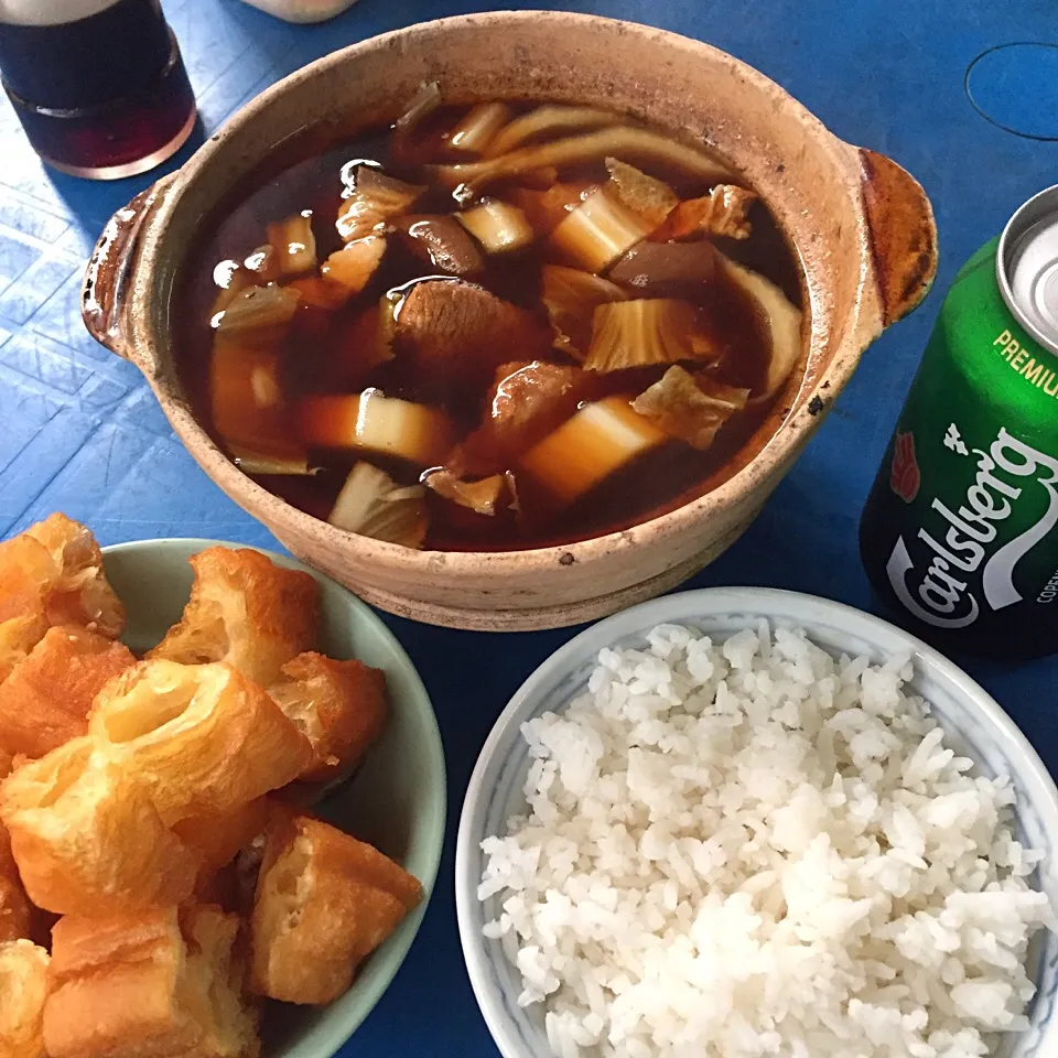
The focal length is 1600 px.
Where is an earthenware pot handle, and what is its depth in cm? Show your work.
Position in the image: (120, 277)
Opposite edges: (107, 347), (140, 193)
Size in pixels = sqrt((140 - 107)^2 + (347 - 193)^2) = 157 px
True size: about 4.1 cm
Distance from the camera = focal length * true size / size in pixels = 1600 * 4.1 / 157 = 41.8 cm
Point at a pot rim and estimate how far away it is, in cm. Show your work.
Position in the image: (533, 556)
Opposite edges: (137, 335), (870, 341)
Size in pixels = sqrt((870 - 137)^2 + (341 - 335)^2) = 733 px
True size: about 17.8 cm
Distance from the camera = focal length * true size / size in pixels = 1600 * 17.8 / 733 = 38.9 cm
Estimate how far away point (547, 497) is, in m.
0.42
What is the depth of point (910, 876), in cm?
37.6
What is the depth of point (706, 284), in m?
0.45
